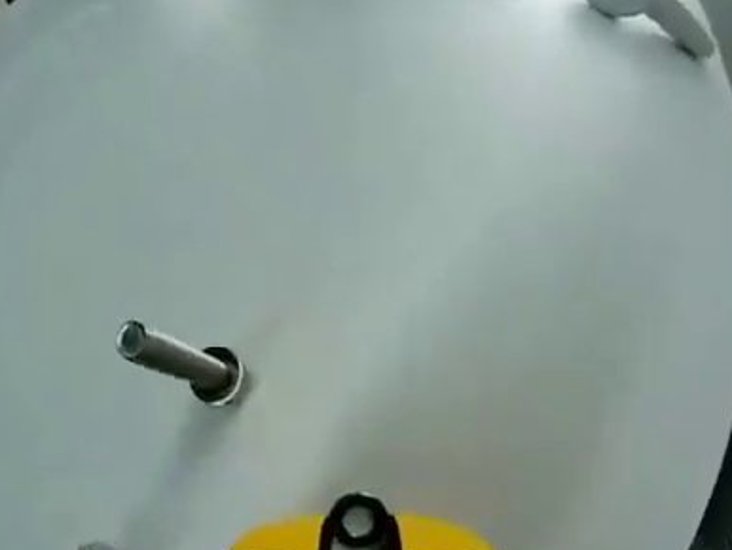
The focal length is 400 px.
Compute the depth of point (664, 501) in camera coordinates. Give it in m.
0.108 m
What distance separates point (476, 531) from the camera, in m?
0.110 m
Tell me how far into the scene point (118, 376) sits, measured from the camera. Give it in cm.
13.5 cm
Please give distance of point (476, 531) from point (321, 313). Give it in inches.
3.7 in
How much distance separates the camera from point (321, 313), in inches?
5.6 in
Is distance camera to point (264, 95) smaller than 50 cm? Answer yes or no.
yes
